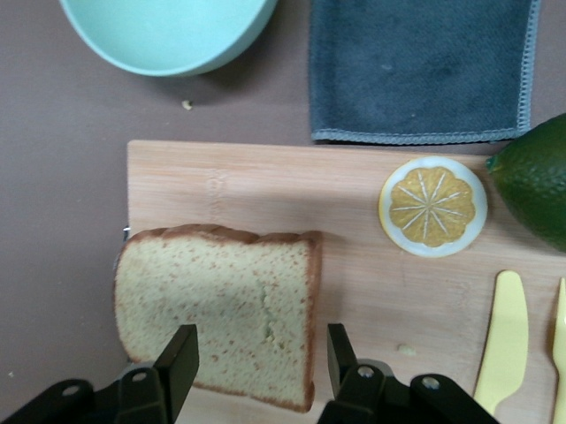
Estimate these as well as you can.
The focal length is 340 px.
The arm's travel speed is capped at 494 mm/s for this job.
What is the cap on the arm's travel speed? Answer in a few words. 494 mm/s
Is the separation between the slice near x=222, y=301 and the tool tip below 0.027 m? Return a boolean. False
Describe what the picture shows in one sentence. A black two-fingered gripper is open above a wooden board with a slice of bread, a lemon slice, pale yellow knives and a green avocado-like item, with a blue cloth and a light teal bowl nearby.
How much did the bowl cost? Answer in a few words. Can't tell from the photo.
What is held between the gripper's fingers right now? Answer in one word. Nothing
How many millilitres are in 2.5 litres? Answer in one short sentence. There are 2,500 millilitres in 2.5 litres.
